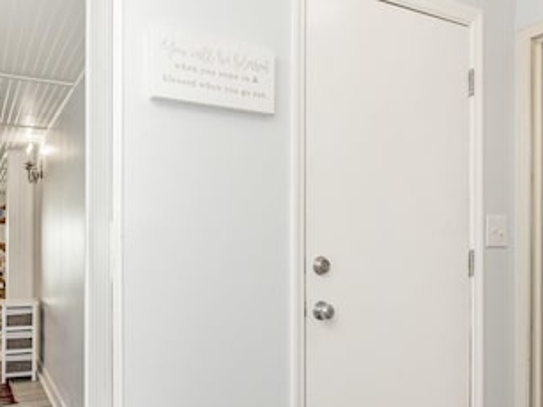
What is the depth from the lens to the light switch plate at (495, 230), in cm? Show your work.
Opposite edges: (497, 213), (497, 248)
True size across the line of sight ≈ 14.9 cm
Size in the image = 248 - 213 = 35 px
Focal length ≈ 530 px
Depth = focal length × true size / size in the image = 530 × 14.9 / 35 = 225.6 cm
